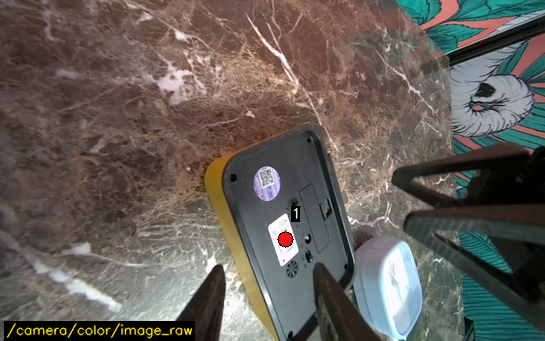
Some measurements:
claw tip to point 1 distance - 51 millimeters
